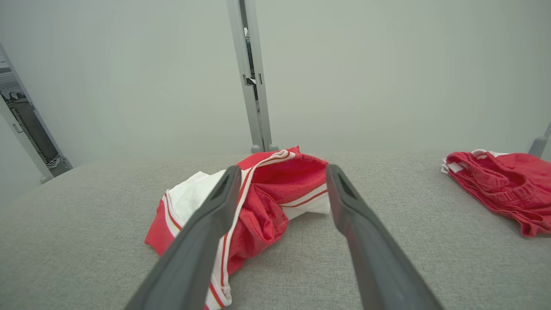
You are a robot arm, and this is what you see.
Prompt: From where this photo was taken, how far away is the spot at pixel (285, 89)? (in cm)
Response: 71.9 centimeters

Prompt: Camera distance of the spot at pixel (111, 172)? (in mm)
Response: 473 millimeters

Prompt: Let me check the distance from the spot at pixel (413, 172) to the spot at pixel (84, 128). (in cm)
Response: 120.6 centimeters

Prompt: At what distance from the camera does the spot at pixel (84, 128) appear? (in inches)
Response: 35.7 inches

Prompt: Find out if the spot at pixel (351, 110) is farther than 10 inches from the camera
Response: yes

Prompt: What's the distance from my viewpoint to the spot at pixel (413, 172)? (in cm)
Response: 35.2 centimeters

